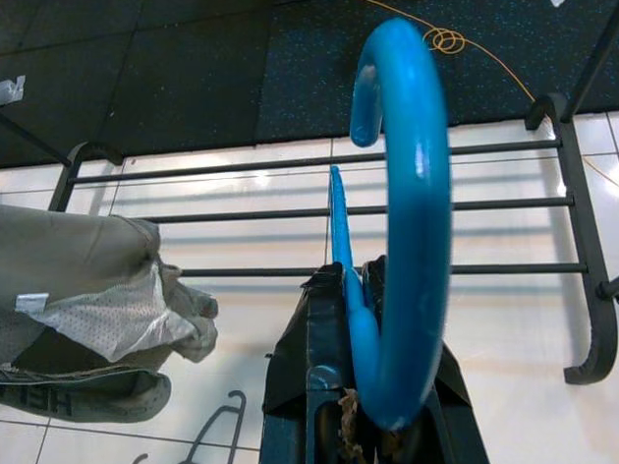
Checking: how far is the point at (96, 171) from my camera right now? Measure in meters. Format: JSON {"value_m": 1.008}
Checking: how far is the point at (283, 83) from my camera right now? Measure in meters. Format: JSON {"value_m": 0.958}
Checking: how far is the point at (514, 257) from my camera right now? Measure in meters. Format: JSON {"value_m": 0.690}
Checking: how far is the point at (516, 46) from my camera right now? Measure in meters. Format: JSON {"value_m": 0.836}
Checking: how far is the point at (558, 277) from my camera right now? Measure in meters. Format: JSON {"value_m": 0.662}
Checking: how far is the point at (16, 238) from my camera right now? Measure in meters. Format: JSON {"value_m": 0.259}
